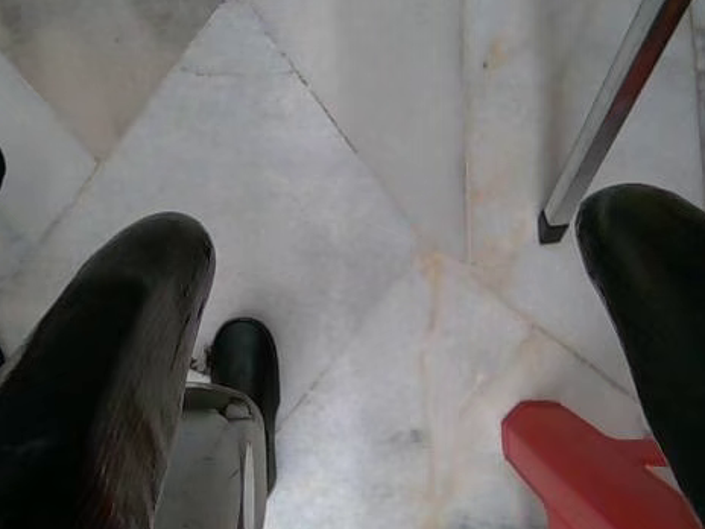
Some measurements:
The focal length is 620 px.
The nearer to the camera, of the marble floor @ (328, 126) and the surface at (155, 227), is the surface at (155, 227).
The distance between the lens and the surface at (452, 139) is 639 mm.
The distance from the camera to the surface at (290, 452) is 649 mm.
distance from the marble floor @ (328, 126) to the surface at (514, 467) is roughly 392 mm
